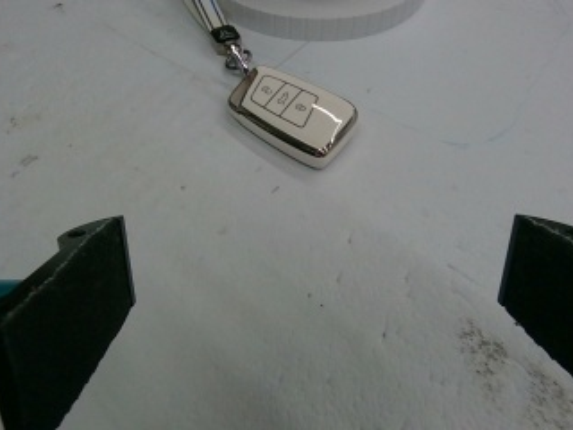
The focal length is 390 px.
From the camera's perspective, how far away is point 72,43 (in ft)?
0.801

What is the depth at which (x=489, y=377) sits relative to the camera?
142mm

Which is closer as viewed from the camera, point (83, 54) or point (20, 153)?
point (20, 153)

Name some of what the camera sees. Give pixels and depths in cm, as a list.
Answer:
- key fob (294,113): 19.1 cm

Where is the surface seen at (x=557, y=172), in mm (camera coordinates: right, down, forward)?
(133, -21, 194)

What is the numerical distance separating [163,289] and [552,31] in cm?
28.7

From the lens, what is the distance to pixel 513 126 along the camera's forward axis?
211 millimetres

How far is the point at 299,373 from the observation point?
0.464ft

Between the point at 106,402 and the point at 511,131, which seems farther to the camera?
the point at 511,131

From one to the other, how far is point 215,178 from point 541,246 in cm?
13.9

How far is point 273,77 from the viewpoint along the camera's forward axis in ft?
0.671

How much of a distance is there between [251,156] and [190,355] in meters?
0.099

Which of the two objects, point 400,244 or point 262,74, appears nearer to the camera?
point 400,244

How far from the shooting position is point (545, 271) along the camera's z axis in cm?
8.3

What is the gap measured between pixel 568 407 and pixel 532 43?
0.711 ft

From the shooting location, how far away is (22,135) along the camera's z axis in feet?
0.660

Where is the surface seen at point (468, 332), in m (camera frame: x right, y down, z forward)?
(0.069, 0.045, 0.151)

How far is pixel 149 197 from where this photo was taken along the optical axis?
18.1 cm
